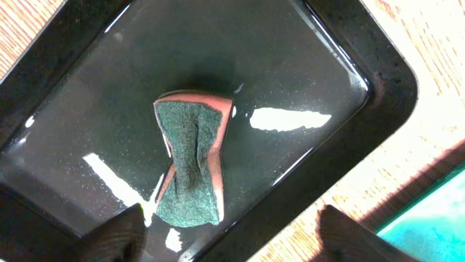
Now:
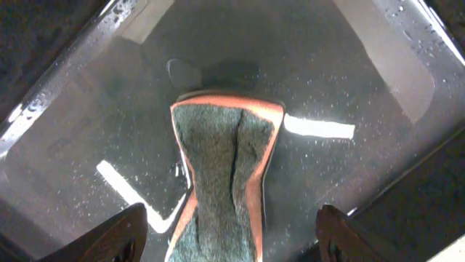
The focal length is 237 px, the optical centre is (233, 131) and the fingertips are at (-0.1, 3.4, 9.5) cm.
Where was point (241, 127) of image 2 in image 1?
[200, 115]
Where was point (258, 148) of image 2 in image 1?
[212, 129]
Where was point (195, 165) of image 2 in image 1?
[172, 141]
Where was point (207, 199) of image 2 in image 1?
[180, 163]
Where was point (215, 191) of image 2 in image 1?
[185, 158]
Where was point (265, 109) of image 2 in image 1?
[217, 102]
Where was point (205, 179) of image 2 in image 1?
[178, 150]
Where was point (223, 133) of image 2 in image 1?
[188, 119]
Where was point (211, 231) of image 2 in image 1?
[183, 184]
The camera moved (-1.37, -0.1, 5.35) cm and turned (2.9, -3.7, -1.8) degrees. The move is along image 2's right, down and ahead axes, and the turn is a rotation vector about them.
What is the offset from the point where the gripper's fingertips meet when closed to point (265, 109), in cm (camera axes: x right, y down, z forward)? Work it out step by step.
Match in image 1: (217, 102)
Lens distortion: small
Corrected for the turn = (217, 102) rotated by (-2.9, 3.7, 1.8) degrees = (233, 114)
Parallax in x = 233 - 265 = -32 px
Pixels from centre = 233 - 233 = 0 px
Depth = (focal length · move right - pixels from centre · move ahead) / parallax = (237 · (-1.37) - 0 · 5.35) / (-32) = (-324.69 - 0) / (-32) = -324.69 / (-32) = 10.1 cm
Right of the camera = (x - centre x) · depth / focal length = (265 - 233) · 10.1 / 237 = 1.4 cm
Down from the camera = (y - centre y) · depth / focal length = (109 - 131) · 10.1 / 237 = -0.9 cm
Offset = (right, down, depth) - fingertips = (1.4, -0.9, 10.1) - (-0.1, 3.4, 9.5) = (1.5, -4.3, 0.6) cm
Is that point where the fingertips would close? no
